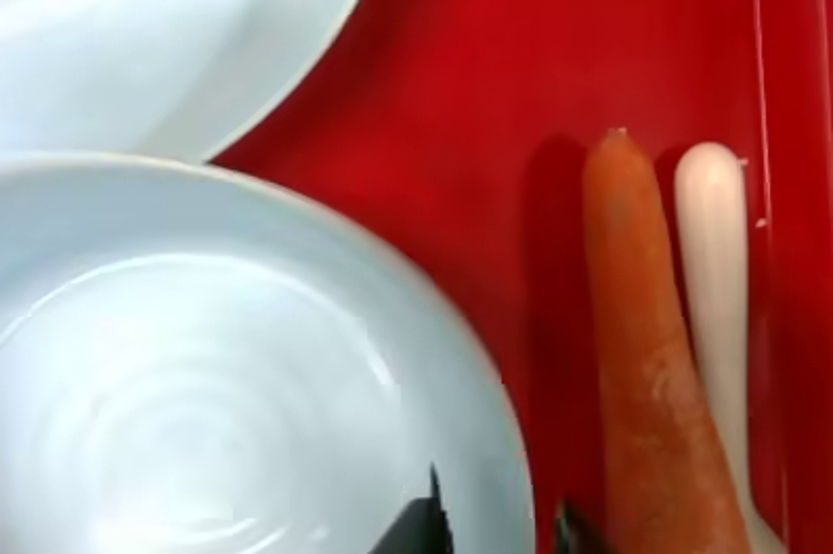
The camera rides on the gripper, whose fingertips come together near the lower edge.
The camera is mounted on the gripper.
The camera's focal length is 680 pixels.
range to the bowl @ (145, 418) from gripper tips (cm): 7.4
